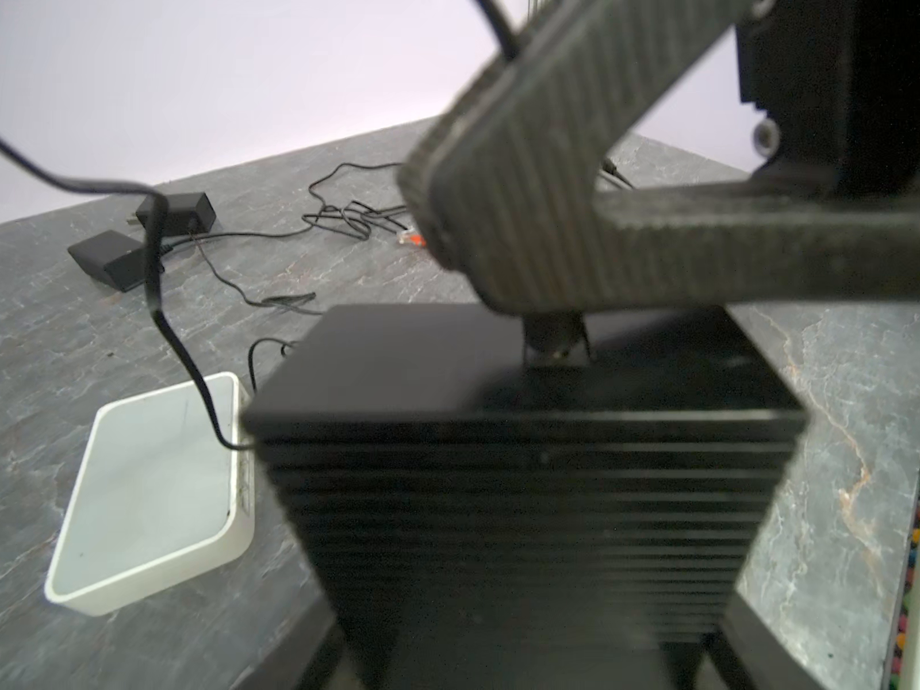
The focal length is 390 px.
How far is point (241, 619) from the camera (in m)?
0.175
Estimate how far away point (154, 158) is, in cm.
44.9
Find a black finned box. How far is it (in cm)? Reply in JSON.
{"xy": [191, 214], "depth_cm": 36.7}
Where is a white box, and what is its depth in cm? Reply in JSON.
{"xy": [161, 509], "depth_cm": 18.4}
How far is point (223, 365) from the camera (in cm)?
27.2
